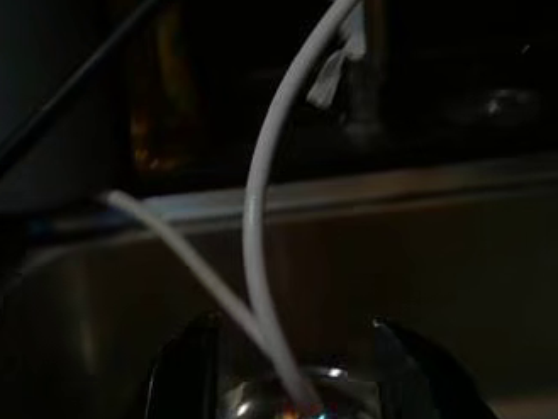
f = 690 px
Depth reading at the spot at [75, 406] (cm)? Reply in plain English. Roughly 44.0 cm.
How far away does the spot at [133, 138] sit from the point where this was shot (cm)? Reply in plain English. Maybe 49.8 cm.
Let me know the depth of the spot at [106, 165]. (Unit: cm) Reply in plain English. 46.7 cm or so.
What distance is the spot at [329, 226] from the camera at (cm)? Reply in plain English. Maybe 47.0 cm.
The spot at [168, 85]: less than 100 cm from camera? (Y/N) Y
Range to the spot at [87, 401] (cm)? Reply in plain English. 44.8 cm, roughly.
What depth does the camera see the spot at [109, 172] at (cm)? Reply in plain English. Looks like 47.1 cm.
